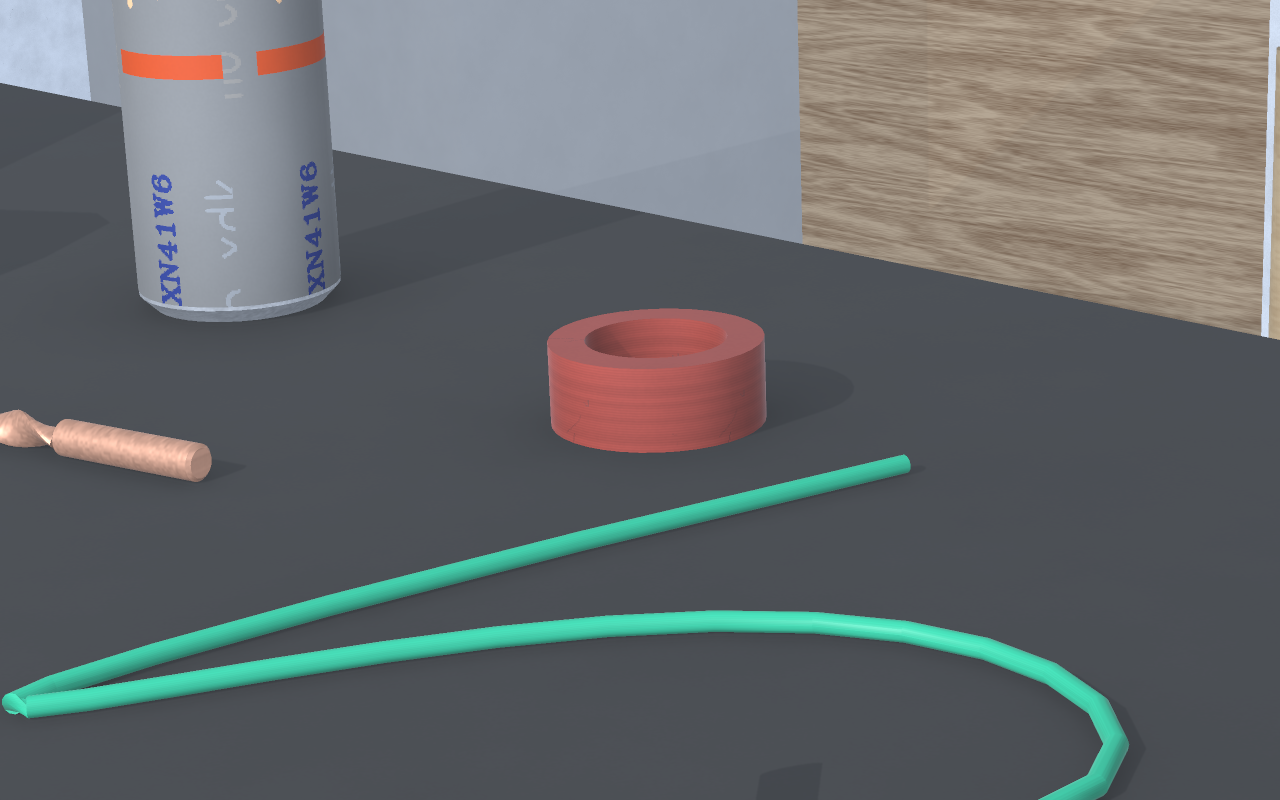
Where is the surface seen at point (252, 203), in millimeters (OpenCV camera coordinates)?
(-98, -50, 730)

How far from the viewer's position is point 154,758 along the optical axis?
1.579ft

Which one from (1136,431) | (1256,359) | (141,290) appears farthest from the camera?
(141,290)

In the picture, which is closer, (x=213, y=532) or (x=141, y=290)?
(x=213, y=532)

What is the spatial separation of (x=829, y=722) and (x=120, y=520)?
0.181m

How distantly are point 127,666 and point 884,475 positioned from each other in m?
0.170

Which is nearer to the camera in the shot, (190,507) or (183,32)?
(190,507)

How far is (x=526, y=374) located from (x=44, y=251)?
20.0cm

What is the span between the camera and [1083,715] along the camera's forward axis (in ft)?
1.588

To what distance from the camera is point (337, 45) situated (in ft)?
10.763

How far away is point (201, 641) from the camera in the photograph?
1.717 ft

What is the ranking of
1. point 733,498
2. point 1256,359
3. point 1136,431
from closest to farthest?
point 733,498
point 1136,431
point 1256,359

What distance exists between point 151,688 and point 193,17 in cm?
25.8

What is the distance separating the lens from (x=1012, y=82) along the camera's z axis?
4.068 m

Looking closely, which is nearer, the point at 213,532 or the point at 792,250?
the point at 213,532

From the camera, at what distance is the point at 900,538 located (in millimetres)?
569

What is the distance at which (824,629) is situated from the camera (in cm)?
52.0

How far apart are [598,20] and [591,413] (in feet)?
8.799

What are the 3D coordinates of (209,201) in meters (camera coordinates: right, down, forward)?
(-0.109, -0.050, 0.729)

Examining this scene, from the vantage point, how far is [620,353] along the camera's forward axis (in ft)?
2.163

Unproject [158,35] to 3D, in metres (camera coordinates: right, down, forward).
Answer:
(-0.120, -0.091, 0.719)

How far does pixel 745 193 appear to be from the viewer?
3.502m

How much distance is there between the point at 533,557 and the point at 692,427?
77 millimetres
